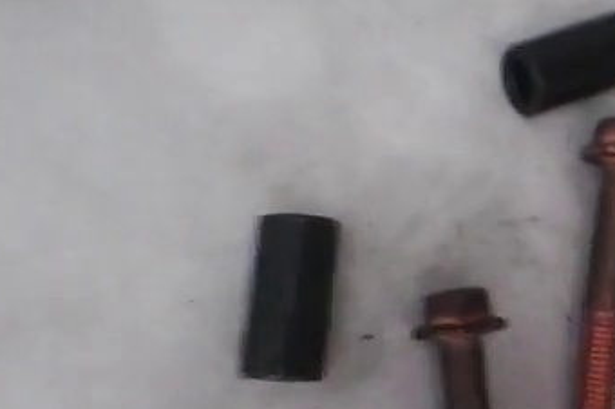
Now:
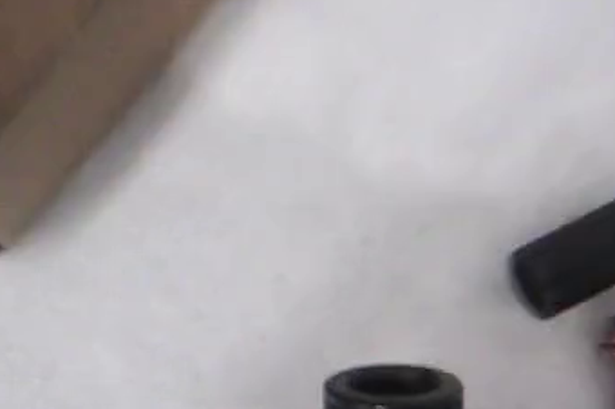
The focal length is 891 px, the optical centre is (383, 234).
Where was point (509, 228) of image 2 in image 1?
[504, 30]
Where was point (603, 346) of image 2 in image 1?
[587, 145]
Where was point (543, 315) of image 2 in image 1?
[530, 112]
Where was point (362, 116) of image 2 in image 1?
out of view
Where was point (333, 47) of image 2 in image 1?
out of view
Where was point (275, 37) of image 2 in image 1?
out of view
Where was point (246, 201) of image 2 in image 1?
out of view
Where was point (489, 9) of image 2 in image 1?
out of view
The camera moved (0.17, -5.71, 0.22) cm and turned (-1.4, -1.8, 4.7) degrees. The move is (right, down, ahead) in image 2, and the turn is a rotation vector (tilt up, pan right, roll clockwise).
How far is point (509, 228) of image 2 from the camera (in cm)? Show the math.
Match in image 1: (504, 30)
Lens distortion: small
With the camera's turn undone = (504, 30) rotated by (1.4, 1.8, -4.7) degrees = (515, -5)
Parallax in y = -5 − 228 = -233 px
Pixels from centre = -5 − 234 = -239 px
Depth = (focal length × move down − pixels from centre × move ahead) / parallax = (891 × (-5.71) − (-239) × 0.22) / (-233) = (-5087.61 − (-52.58)) / (-233) = -5035.03 / (-233) = 21.6 cm
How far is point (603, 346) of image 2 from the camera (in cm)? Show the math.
Match in image 1: (587, 145)
Lens distortion: small
With the camera's turn undone = (587, 145) rotated by (1.4, 1.8, -4.7) degrees = (608, 104)
Parallax in y = 104 − 346 = -242 px
Pixels from centre = 104 − 234 = -130 px
Depth = (focal length × move down − pixels from centre × move ahead) / parallax = (891 × (-5.71) − (-130) × 0.22) / (-242) = (-5087.61 − (-28.6)) / (-242) = -5059.01 / (-242) = 20.9 cm
